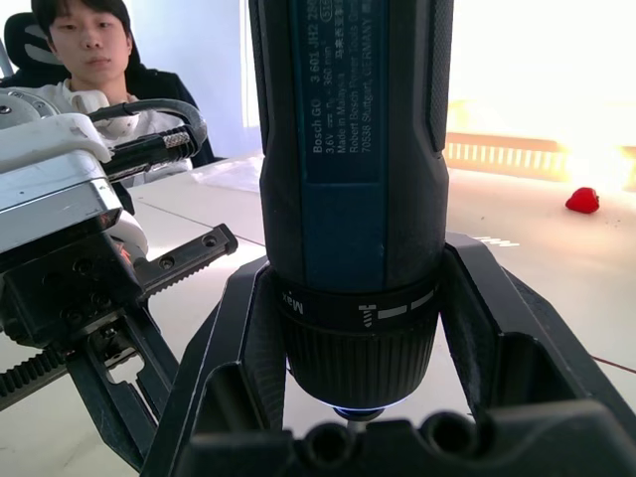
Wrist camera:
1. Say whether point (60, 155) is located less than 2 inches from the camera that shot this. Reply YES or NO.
NO
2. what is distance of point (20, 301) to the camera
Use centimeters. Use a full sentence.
Looking through the camera, point (20, 301) is about 11.0 centimeters away.
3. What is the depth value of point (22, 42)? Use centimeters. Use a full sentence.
Relative to the camera, point (22, 42) sits at a depth of 90.0 centimeters.
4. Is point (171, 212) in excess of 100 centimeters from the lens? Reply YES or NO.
NO
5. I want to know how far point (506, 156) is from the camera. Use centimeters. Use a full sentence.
From the viewpoint of this photo, point (506, 156) is 49.3 centimeters away.
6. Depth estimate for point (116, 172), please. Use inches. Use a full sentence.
The depth of point (116, 172) is 4.8 inches.
